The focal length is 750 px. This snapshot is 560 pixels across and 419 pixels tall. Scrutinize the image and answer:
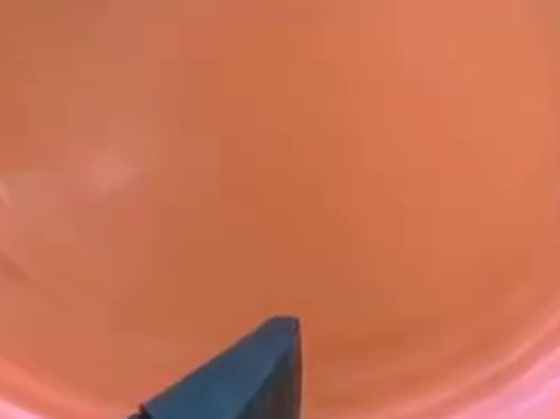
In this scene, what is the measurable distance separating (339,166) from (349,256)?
0.023 m

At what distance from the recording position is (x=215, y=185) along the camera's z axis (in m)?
0.173

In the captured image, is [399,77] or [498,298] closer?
[498,298]

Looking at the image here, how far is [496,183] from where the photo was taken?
0.176 metres

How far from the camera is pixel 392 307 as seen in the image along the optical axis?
161mm

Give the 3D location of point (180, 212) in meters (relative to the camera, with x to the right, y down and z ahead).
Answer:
(-0.021, 0.001, 0.170)

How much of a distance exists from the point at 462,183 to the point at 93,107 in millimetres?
88

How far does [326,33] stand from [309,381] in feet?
0.296

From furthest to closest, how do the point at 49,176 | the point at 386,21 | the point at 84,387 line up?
the point at 386,21 > the point at 49,176 > the point at 84,387

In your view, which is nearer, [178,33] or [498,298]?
[498,298]

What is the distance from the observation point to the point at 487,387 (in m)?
0.145

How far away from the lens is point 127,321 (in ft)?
0.518

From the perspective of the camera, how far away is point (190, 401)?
0.078m

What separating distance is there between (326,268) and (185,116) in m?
0.050

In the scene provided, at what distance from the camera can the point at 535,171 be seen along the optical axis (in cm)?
17.7

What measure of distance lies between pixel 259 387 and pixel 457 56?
135mm

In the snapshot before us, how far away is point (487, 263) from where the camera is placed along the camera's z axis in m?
0.166

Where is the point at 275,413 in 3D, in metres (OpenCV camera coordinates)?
(0.000, 0.023, 0.087)

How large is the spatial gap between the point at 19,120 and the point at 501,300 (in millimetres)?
116

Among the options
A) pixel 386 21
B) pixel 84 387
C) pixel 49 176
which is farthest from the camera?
pixel 386 21

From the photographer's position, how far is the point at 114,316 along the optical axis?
15.8cm

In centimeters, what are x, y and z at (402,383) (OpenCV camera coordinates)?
(2.5, 3.5, 15.0)
